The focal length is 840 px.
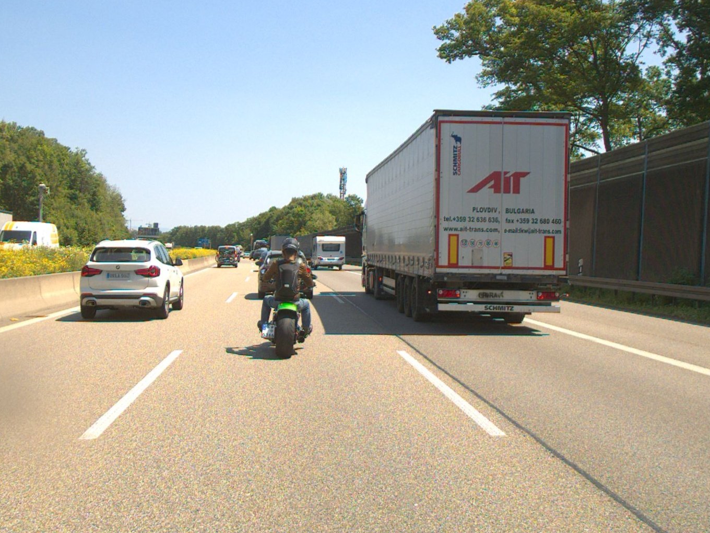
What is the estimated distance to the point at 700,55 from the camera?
5009cm

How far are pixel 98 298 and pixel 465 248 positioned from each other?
7348 mm

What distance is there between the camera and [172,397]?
8.62 m

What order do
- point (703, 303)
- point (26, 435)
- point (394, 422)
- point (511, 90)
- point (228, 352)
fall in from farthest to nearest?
1. point (511, 90)
2. point (703, 303)
3. point (228, 352)
4. point (394, 422)
5. point (26, 435)

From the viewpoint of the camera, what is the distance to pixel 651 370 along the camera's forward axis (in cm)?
1128

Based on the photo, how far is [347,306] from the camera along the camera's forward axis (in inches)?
913

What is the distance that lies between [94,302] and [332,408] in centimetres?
992

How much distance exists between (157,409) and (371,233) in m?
20.6

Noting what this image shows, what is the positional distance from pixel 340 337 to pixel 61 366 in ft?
17.6

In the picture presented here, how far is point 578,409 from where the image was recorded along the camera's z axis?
848 cm

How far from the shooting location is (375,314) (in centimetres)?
2013

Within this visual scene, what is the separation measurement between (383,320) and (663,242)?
38.9 feet

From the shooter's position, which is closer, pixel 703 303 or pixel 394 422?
pixel 394 422

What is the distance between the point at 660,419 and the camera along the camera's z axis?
315 inches

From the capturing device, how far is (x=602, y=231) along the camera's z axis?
102ft

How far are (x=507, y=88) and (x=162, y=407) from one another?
2318 inches

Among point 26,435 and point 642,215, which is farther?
point 642,215

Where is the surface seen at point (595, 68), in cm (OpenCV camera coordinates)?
(1506, -1187, 5373)

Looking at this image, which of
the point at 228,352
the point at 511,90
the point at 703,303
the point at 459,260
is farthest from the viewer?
the point at 511,90

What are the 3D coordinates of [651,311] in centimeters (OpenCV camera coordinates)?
(768, 112, 2241)

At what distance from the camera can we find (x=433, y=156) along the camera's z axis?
1658 centimetres

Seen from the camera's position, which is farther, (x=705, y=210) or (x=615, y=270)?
(x=615, y=270)

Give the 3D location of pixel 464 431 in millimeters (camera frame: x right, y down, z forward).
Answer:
(923, 1335, 7268)
